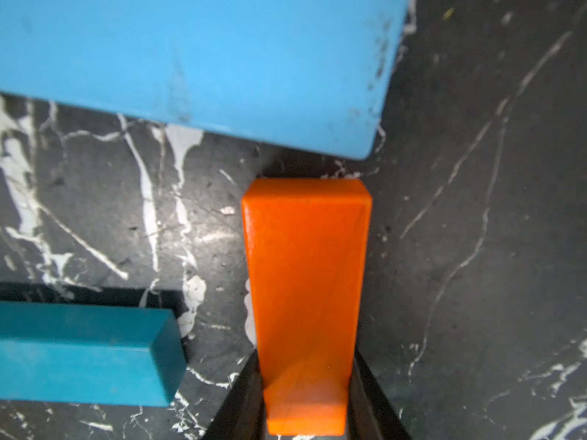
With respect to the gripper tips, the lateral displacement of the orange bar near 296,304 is 4 millimetres left.
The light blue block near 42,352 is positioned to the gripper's left.
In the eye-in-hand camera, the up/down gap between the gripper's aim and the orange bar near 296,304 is 40 millimetres up.
